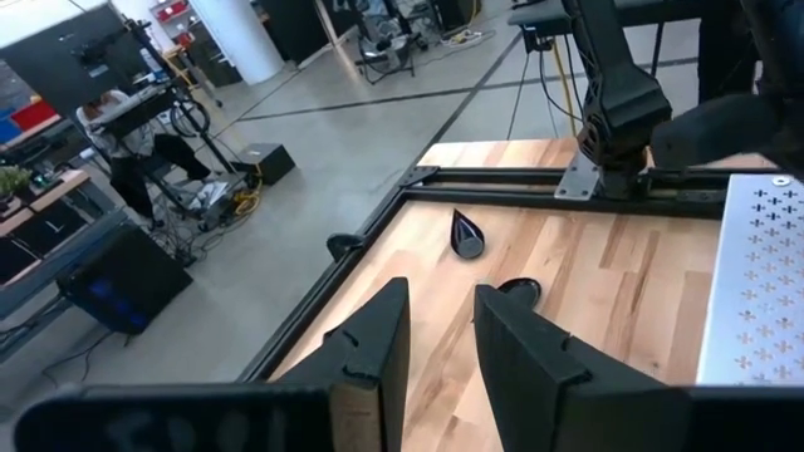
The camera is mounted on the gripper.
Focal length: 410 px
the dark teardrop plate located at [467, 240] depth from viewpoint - 0.60 m
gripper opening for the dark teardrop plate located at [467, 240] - 0.05 m
